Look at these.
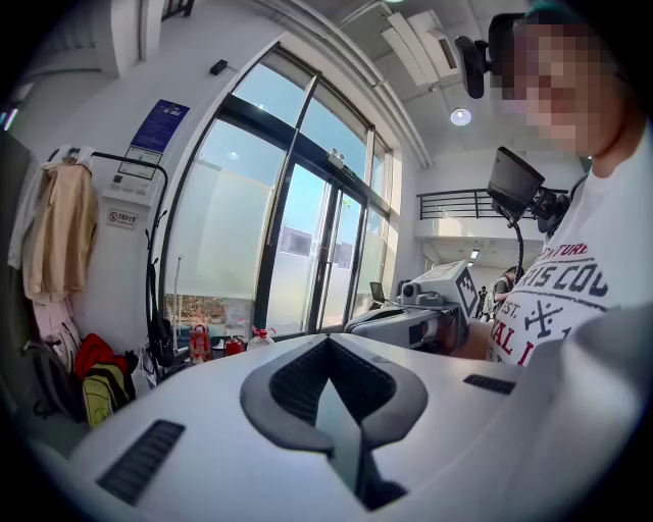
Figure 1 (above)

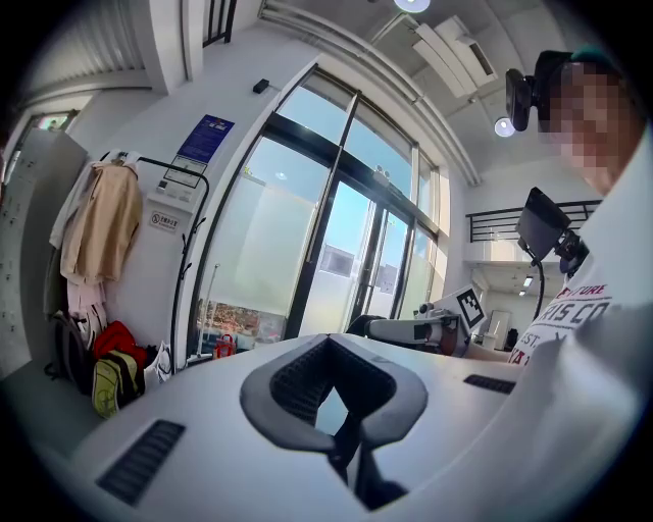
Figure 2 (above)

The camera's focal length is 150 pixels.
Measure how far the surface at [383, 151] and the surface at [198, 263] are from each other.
About 3.12 meters.
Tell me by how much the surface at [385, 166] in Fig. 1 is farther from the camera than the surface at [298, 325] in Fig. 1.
About 1.50 meters.
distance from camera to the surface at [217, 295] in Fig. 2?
About 1.29 meters.
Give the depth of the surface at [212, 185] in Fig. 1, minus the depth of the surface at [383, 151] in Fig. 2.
-1.06 meters.
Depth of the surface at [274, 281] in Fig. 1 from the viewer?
About 1.78 meters.
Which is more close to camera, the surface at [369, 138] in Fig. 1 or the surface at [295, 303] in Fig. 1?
The surface at [295, 303] in Fig. 1.
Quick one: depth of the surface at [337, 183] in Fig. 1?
About 2.31 meters.
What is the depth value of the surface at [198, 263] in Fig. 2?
About 1.10 meters.
